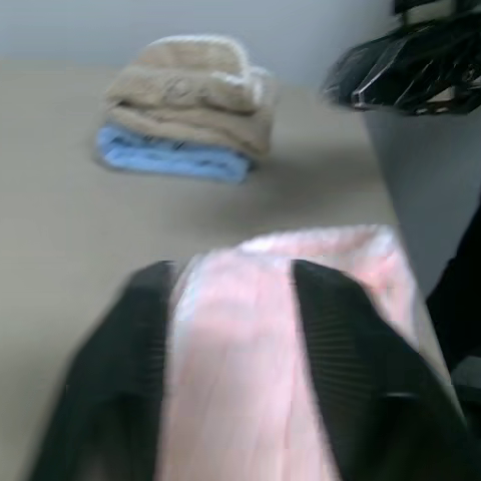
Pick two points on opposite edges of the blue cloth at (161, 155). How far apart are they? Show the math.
Actual size ≈ 15.0 cm
Opposite edges: (98, 142), (246, 174)
Size in pixels = sqrt((246 - 98)^2 + (174 - 142)^2) = 151 px
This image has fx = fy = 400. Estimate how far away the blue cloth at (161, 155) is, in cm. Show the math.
Distance = focal length * actual size / size in pixels = 400 * 15.0 / 151 = 39.7 cm
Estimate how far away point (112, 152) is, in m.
0.392
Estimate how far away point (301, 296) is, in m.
0.095
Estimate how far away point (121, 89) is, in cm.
36.3
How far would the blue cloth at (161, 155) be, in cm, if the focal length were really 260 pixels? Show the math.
Distance = focal length * actual size / size in pixels = 260 * 15.0 / 151 = 25.8 cm
